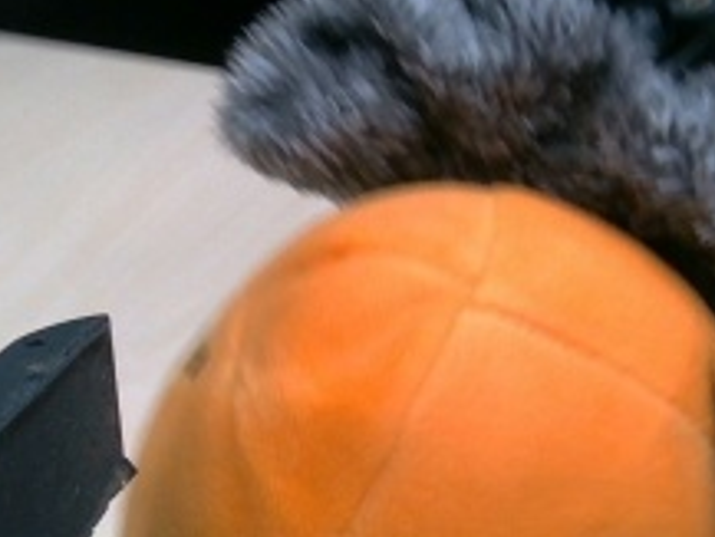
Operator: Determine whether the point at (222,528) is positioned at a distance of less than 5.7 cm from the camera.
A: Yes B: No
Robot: B: No
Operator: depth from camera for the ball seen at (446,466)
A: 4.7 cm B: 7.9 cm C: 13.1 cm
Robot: B: 7.9 cm
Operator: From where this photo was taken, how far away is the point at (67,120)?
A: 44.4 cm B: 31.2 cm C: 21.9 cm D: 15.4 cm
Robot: A: 44.4 cm
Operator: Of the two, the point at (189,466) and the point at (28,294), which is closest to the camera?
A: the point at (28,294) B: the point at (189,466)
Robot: B: the point at (189,466)
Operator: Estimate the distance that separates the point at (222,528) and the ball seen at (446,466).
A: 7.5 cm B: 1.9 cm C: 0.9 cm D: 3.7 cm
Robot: D: 3.7 cm
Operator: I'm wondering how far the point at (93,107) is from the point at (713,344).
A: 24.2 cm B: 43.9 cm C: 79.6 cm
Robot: B: 43.9 cm
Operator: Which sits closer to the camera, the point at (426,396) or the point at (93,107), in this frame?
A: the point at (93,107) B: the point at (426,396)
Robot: B: the point at (426,396)
